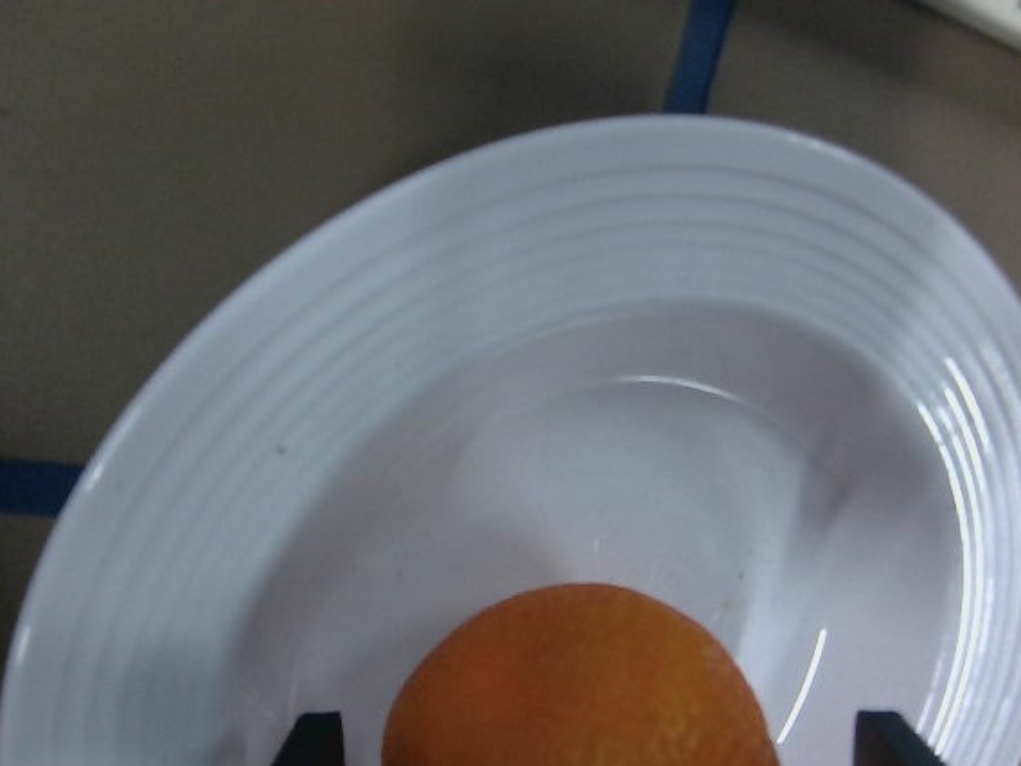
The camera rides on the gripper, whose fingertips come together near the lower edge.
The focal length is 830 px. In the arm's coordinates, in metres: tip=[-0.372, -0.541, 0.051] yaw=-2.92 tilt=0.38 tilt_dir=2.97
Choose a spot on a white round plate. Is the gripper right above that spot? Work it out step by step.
White round plate: at (691, 360)
Where the gripper would land: (590, 733)
Offset right in the image ≈ 0.039 m
Offset up in the image ≈ 0.065 m
Image right, in the arm's axes = (cos(yaw), sin(yaw)) = (cos(-2.92), sin(-2.92)) = (-0.976, -0.220)
Image up, in the arm's axes = (-sin(yaw), cos(yaw)) = (0.220, -0.976)
Move = offset right · image right + offset up · image up = 0.039 · (-0.976, -0.220) + 0.065 · (0.220, -0.976) = (-0.024, -0.072) m
Target = tip + move = (-0.372, -0.541) + (-0.024, -0.072) = (-0.396, -0.613) m
Length of the move = √((-0.024)² + (-0.072)²) = 0.076 m
Lined up (within 0.02 m)? 0.076 ≥ 0.02, so no
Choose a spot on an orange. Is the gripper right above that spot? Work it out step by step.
Orange: at (579, 727)
Where the gripper would land: (590, 733)
Offset right in the image ≈ -0.006 m
Offset up in the image ≈ 0.008 m
Image right, in the arm's axes = (cos(yaw), sin(yaw)) = (cos(-2.92), sin(-2.92)) = (-0.976, -0.220)
Image up, in the arm's axes = (-sin(yaw), cos(yaw)) = (0.220, -0.976)
Move = offset right · image right + offset up · image up = -0.006 · (-0.976, -0.220) + 0.008 · (0.220, -0.976) = (0.008, -0.006) m
Target = tip + move = (-0.372, -0.541) + (0.008, -0.006) = (-0.364, -0.547) m
Length of the move = √(0.008² + (-0.006)²) = 0.010 m
Lined up (within 0.02 m)? 0.010 < 0.02, so yes
